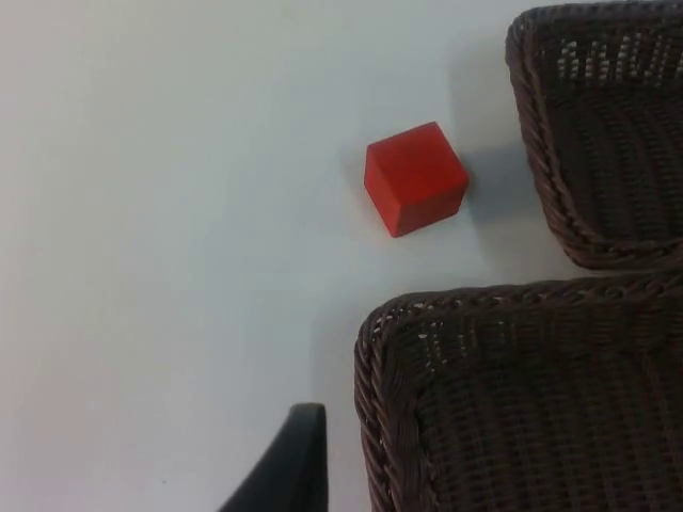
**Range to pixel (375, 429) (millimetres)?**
330 mm

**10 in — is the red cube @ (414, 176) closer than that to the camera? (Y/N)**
N

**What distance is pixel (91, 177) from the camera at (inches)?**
17.9 in

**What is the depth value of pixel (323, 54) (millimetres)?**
506 mm

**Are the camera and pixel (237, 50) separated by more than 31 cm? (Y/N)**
Y

